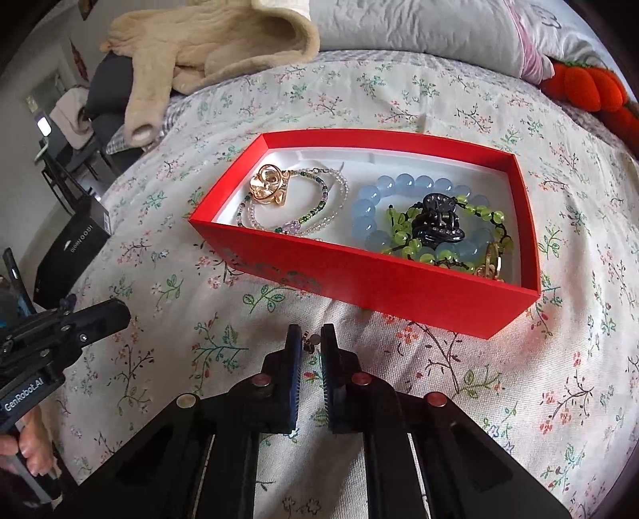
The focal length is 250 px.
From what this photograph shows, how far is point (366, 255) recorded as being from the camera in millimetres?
88

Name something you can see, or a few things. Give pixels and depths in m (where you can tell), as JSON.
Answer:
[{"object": "red box", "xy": [359, 279], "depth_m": 0.107}, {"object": "gold clip", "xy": [267, 185], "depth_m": 0.148}, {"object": "beige fleece garment", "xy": [208, 43]}, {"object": "black box", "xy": [72, 248]}, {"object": "small stud earring", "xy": [312, 341], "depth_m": 0.135}, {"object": "green bead bracelet", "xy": [403, 243]}]

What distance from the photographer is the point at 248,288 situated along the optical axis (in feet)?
0.53

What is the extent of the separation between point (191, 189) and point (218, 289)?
0.15m

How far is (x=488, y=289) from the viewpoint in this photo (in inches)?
2.75

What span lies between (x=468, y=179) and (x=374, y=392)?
12.0 cm

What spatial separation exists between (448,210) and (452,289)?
36 mm

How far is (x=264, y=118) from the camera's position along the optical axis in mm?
333

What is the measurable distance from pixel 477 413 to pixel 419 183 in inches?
4.85

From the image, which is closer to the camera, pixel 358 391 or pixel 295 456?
pixel 358 391

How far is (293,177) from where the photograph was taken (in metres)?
0.16

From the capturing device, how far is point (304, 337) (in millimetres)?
137

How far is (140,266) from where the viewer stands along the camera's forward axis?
0.19 metres

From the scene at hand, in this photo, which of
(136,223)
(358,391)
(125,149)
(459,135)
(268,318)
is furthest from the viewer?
(125,149)

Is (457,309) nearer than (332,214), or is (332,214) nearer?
(457,309)

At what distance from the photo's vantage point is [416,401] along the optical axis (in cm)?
6.9

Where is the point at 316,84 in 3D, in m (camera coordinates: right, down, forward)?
(0.006, -0.309, 0.323)

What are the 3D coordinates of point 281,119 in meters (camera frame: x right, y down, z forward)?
(-0.047, -0.228, 0.320)
